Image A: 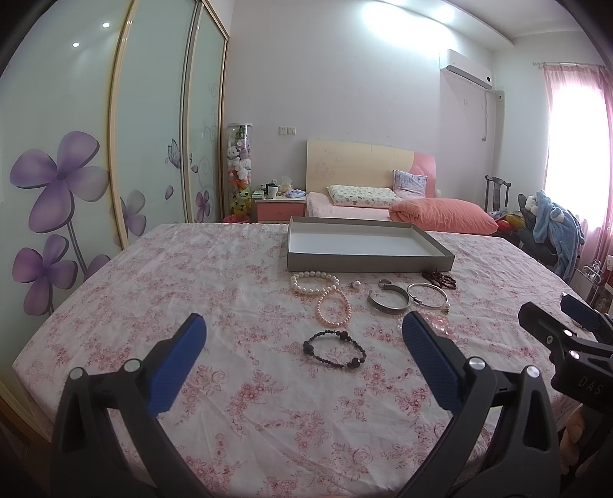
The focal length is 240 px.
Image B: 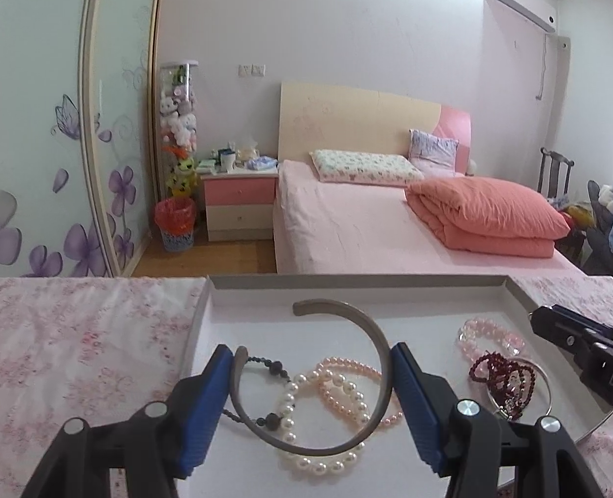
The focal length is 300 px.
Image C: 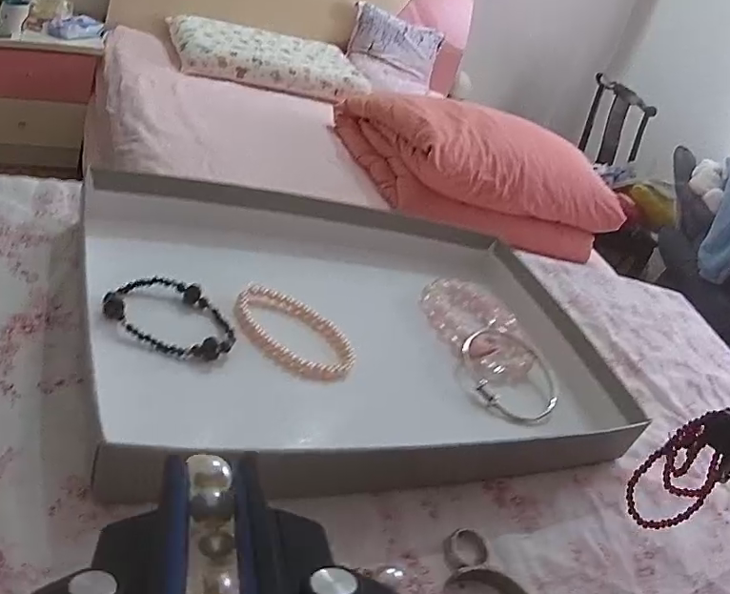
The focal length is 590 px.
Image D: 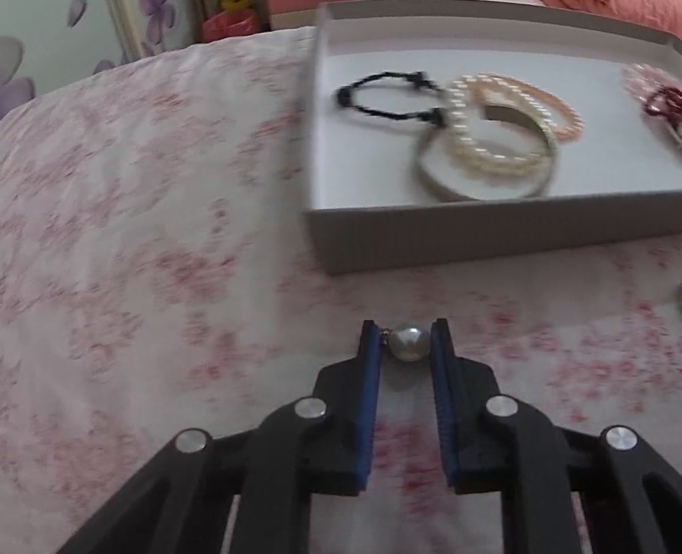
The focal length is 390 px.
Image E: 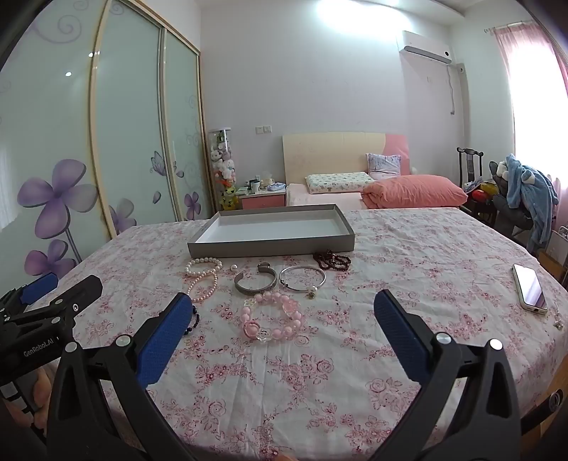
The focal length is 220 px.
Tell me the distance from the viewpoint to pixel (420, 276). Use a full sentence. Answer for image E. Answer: Pixel (420, 276) sits 295 millimeters from the camera.
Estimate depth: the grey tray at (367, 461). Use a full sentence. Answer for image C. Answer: The grey tray at (367, 461) is at a depth of 226 millimeters.
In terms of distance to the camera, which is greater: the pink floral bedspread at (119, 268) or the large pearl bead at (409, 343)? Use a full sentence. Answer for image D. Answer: Comparing how far the pink floral bedspread at (119, 268) and the large pearl bead at (409, 343) are from the camera, the farther is the pink floral bedspread.
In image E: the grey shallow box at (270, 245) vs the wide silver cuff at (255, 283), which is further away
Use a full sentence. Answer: Of the two, the grey shallow box at (270, 245) and the wide silver cuff at (255, 283), the farther is the grey shallow box.
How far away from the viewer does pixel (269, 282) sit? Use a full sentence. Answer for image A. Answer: From where the picture was taken, pixel (269, 282) is about 362 millimeters away.
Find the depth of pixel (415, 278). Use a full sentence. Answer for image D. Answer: The scene depth at pixel (415, 278) is 143 millimeters.
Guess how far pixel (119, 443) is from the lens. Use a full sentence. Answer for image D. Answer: The range from the camera to pixel (119, 443) is 118 millimeters.
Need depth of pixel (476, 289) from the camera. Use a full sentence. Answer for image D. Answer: Pixel (476, 289) lies at roughly 138 millimeters from the camera.
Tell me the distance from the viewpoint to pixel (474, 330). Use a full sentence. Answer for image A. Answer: The camera is separated from pixel (474, 330) by 256 millimeters.
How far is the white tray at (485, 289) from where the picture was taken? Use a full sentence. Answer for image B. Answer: From where the picture was taken, the white tray at (485, 289) is about 295 millimeters away.
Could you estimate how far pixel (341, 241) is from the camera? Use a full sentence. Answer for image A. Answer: The camera is separated from pixel (341, 241) by 526 millimeters.
